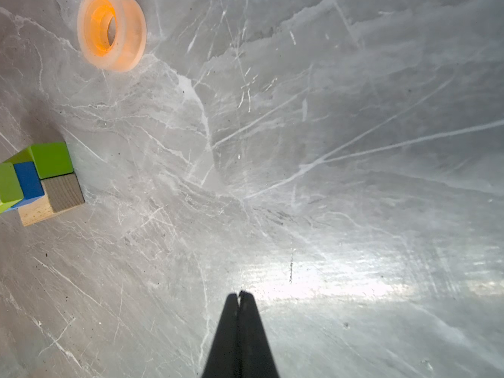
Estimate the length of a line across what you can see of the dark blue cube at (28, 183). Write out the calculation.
Real size ≈ 3.4 cm
Edge pixels: (26, 204), (31, 162)
Size in pixels = sqrt((31 - 26)^2 + (204 - 162)^2) = 42 px
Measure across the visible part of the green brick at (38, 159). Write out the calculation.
Real size ≈ 3.0 cm
Edge pixels: (35, 144), (42, 179)
Size in pixels = sqrt((42 - 35)^2 + (179 - 144)^2) = 36 px
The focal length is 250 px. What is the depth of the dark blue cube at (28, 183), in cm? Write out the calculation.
Depth = focal length * real size / size in pixels = 250 * 3.4 / 42 = 20.2 cm
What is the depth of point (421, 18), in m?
0.114
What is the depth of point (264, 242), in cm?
16.6
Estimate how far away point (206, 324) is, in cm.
20.0
